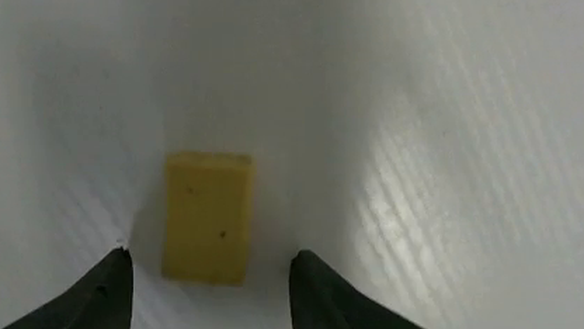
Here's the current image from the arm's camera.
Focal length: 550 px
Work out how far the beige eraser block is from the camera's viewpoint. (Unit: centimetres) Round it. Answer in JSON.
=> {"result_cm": 14}
